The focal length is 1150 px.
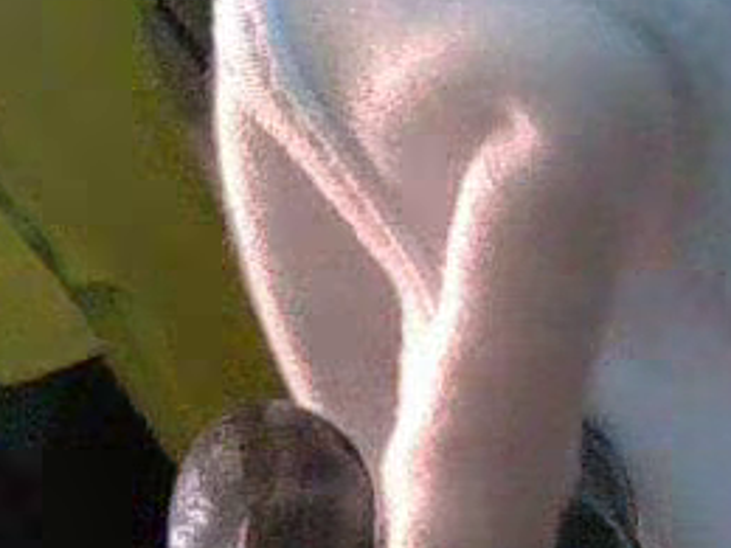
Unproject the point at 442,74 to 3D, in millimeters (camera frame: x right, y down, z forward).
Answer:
(4, -10, 61)

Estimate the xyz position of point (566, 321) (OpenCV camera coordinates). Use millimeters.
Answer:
(10, 2, 58)

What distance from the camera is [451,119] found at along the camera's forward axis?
0.202 feet

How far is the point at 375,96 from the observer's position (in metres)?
0.064

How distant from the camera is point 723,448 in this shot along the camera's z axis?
0.316ft

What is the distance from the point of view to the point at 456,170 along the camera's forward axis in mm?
63

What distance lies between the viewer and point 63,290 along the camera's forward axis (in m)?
0.637

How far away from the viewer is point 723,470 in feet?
0.319

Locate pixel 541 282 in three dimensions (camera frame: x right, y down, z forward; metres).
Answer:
(0.009, 0.001, 0.057)

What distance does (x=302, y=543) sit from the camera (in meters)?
0.064

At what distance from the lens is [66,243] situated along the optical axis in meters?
0.662

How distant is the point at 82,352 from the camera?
642 millimetres
